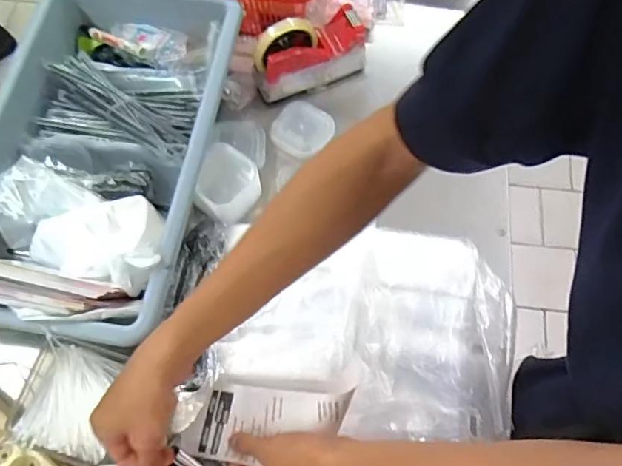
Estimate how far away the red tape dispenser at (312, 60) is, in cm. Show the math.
Endpoints: (254, 69), (368, 34)
Actual span ≈ 16.8 cm
Apparent span = √((368 - 254)² + (69 - 34)²) = 119 px
Focal length ≈ 520 px
Depth = focal length · actual span / apparent span = 520 · 16.8 / 119 = 73.4 cm
